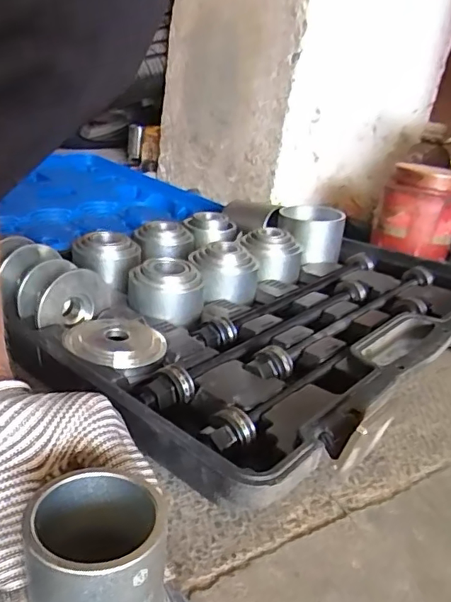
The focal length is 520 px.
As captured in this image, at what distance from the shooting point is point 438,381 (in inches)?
21.04

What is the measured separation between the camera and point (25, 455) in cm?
25.5

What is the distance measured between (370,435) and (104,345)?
222 millimetres

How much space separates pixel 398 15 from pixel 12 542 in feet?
3.305

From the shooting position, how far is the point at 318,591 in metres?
0.285

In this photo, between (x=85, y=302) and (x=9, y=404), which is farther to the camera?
(x=85, y=302)

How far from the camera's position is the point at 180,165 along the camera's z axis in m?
1.182

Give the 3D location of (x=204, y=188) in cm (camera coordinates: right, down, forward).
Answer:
(-4.7, -23.2, 113.0)

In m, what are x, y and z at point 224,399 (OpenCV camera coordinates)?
(-0.001, 0.075, 0.391)

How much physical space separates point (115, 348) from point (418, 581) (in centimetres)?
27.5

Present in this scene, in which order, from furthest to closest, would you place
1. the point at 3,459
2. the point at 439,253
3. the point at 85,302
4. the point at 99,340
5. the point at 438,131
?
1. the point at 438,131
2. the point at 439,253
3. the point at 85,302
4. the point at 99,340
5. the point at 3,459

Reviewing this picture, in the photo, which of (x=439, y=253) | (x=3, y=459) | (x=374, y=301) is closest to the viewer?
(x=3, y=459)

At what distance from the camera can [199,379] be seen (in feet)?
1.348

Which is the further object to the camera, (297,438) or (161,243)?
(161,243)

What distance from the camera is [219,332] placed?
0.486 m

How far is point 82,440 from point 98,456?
0.041ft

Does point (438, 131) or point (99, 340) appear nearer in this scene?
point (99, 340)

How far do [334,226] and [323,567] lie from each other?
49.0cm

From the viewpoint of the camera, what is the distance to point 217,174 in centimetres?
108.5

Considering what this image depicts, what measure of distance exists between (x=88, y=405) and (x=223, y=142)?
2.819 feet

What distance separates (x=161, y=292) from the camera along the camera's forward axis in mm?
515

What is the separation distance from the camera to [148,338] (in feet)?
1.476

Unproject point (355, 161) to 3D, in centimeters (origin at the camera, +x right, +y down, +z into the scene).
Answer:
(24.4, -26.1, 104.9)
